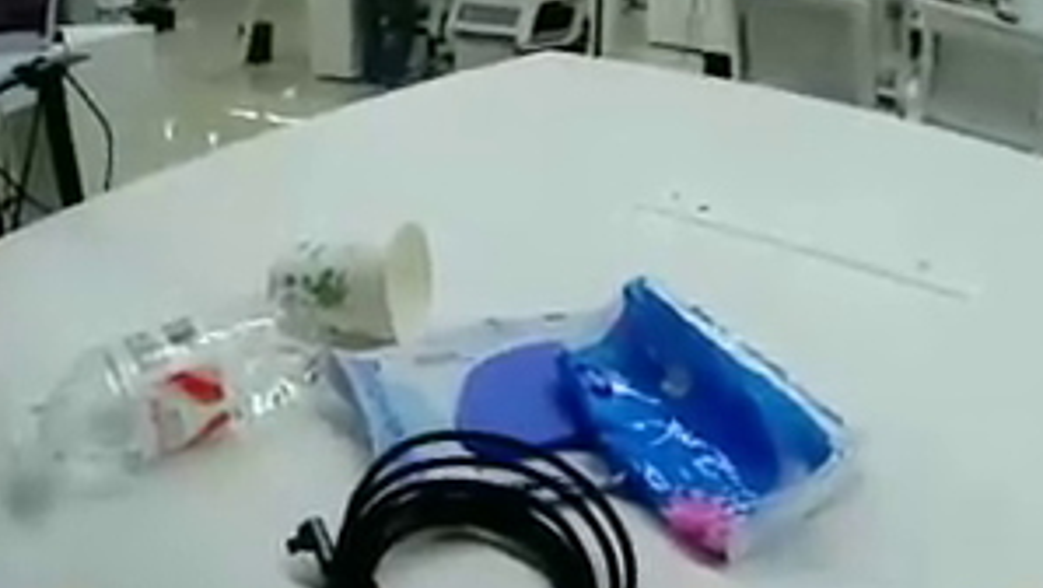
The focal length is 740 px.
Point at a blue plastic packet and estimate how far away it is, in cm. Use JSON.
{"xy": [705, 428], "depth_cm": 33.1}
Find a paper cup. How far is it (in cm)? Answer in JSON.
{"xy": [341, 288], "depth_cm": 40.5}
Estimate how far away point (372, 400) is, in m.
0.348
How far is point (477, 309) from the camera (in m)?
0.475
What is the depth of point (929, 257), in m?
0.570
